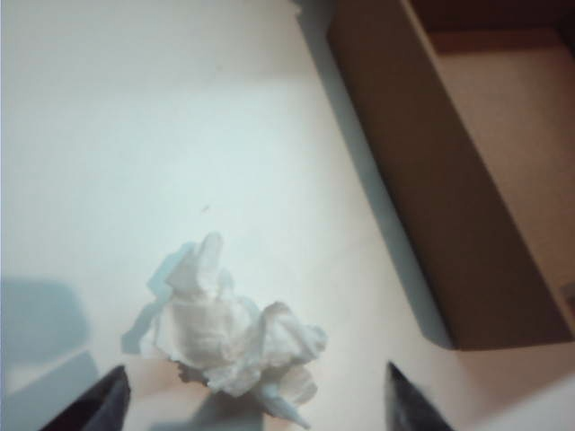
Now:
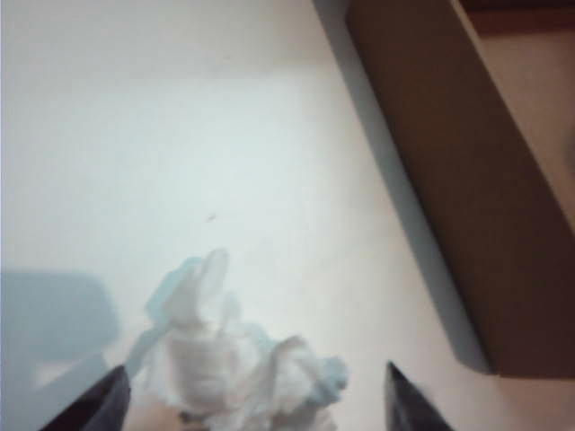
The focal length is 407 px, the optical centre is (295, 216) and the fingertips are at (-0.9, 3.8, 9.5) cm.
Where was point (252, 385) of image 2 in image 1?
[245, 343]
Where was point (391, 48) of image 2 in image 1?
[366, 64]
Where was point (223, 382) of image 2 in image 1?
[220, 340]
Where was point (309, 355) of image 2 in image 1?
[293, 319]
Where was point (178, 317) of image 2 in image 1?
[179, 287]
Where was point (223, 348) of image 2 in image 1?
[220, 312]
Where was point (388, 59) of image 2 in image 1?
[364, 75]
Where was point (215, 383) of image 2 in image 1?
[213, 340]
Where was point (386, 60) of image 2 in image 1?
[362, 75]
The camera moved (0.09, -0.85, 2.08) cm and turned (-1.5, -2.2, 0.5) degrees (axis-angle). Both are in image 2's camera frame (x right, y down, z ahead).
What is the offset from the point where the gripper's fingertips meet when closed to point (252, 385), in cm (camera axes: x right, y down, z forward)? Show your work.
Match in image 1: (245, 343)
Lens distortion: small
Corrected for the turn = (245, 343) rotated by (1.5, 2.2, -0.5) degrees = (262, 331)
Disparity in y = 331 - 385 = -54 px
Pixels from centre = 331 - 216 = 115 px
Depth = (focal length * move down - pixels from centre * move ahead) / disparity = (407 * (-0.85) - 115 * 2.08) / (-54) = (-345.95 - 239.2) / (-54) = -585.15 / (-54) = 10.8 cm
Right of the camera = (x - centre x) * depth / focal length = (252 - 295) * 10.8 / 407 = -1.1 cm
Down from the camera = (y - centre y) * depth / focal length = (385 - 216) * 10.8 / 407 = 4.5 cm
From the fingertips = (right, down, depth) - fingertips = (-1.1, 4.5, 10.8) - (-0.9, 3.8, 9.5) = (-0.2, 0.7, 1.3) cm
Between the fingers? maybe
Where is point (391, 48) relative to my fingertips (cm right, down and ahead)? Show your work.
Match in image 1: (366, 64)
Lens distortion: small
Corrected for the turn = (366, 64) rotated by (1.5, 2.2, -0.5) degrees = (382, 50)
Disparity in x = 382 - 391 = -9 px, too small to triangulate
Depth ≈ 18.2 cm
Right of the camera = (x - centre x) * depth / focal length = (391 - 295) * 18.2 / 407 = 4.3 cm
Down from the camera = (y - centre y) * depth / focal length = (48 - 216) * 18.2 / 407 = -7.5 cm
From the fingertips = (right, down, depth) - fingertips = (4.3, -7.5, 18.2) - (-0.9, 3.8, 9.5) = (5.2, -11.3, 8.7) cm
Between the fingers? no
